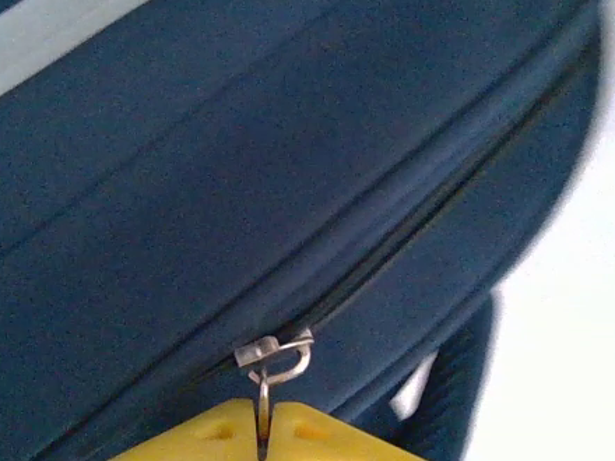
Judging from the image, how far is point column 123, row 231 from point column 570, row 235 in inches? That's roughly 9.0 inches.
Estimate the distance that separates point column 49, row 382 and point column 123, row 259. (Unit: inches) approx 0.9 inches
Point column 249, row 85 and point column 570, row 235: which of them is farther from the lens? Point column 570, row 235, by depth.
What is the distance between point column 352, row 130 and point column 249, row 85, measured point to point in inches? Close to 0.8 inches.
